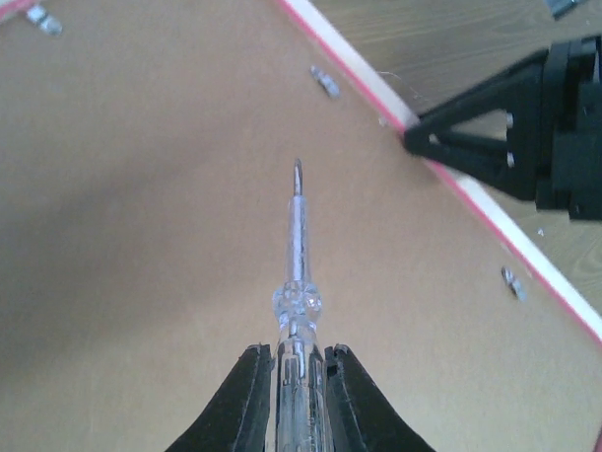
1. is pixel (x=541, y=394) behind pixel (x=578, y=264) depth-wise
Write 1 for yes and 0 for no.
0
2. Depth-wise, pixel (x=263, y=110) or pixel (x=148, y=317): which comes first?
pixel (x=148, y=317)
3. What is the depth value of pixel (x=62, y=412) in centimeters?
16.1 centimetres
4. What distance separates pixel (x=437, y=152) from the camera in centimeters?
23.0 centimetres
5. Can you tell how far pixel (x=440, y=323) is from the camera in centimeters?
23.6 centimetres
